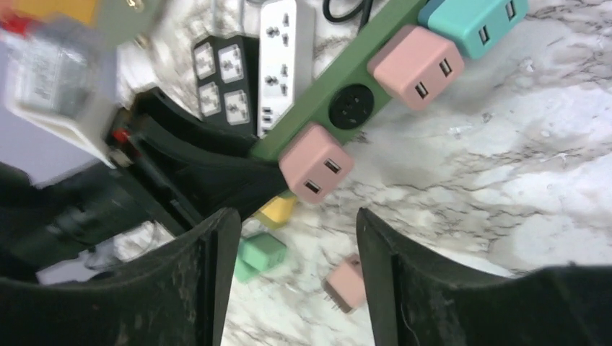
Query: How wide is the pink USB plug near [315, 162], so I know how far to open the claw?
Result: The pink USB plug near [315, 162] is approximately 41 mm in width.
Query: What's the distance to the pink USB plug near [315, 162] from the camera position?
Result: The pink USB plug near [315, 162] lies at roughly 189 mm from the camera.
